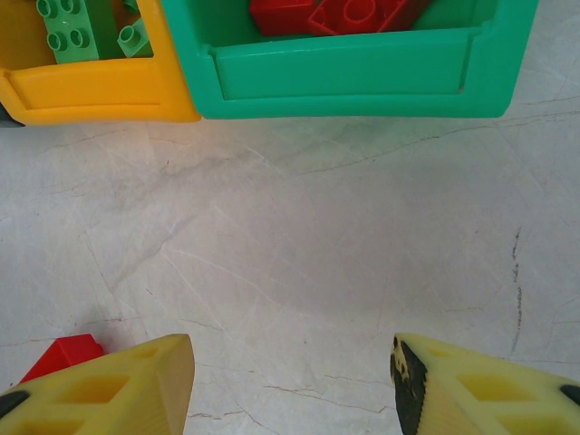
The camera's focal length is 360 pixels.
(1) Which way should the yellow bin at (43,91) slide to get closer to the centre of the photo, left or right?
[A] left
[B] right
Solution: B
(2) Swinging the camera to the right, is the yellow bin at (43,91) lost from view earlier or later than the middle of the current shot?
[A] earlier
[B] later
Solution: A
